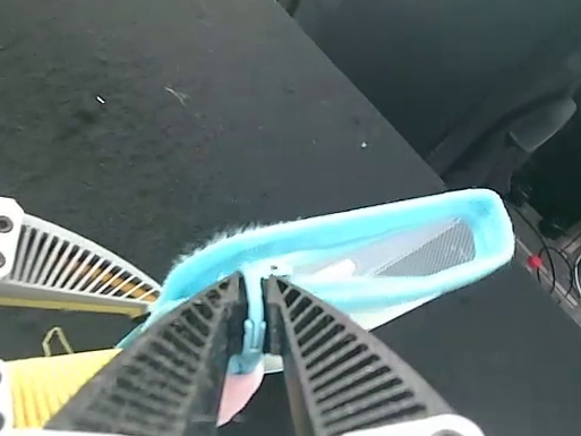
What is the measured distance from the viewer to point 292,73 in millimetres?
496

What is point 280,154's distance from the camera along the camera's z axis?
43.7 centimetres

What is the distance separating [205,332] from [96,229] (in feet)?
0.87

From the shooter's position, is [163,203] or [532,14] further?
[532,14]

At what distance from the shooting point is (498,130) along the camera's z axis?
69.3 centimetres

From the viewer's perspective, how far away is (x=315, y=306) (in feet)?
0.37

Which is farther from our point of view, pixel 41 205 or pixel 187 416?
pixel 41 205

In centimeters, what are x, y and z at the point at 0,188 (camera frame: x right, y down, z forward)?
(-19.0, -2.0, 34.2)

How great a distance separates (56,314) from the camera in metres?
0.31

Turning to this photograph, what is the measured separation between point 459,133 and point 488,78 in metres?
0.09

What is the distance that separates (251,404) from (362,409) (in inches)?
10.15

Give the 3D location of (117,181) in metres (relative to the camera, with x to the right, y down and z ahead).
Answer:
(-0.125, -0.026, 0.374)

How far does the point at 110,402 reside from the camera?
87mm

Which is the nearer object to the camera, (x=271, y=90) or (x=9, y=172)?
(x=9, y=172)

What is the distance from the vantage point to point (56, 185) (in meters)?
0.36

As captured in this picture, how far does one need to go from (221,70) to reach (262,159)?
102 mm

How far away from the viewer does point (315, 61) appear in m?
0.52
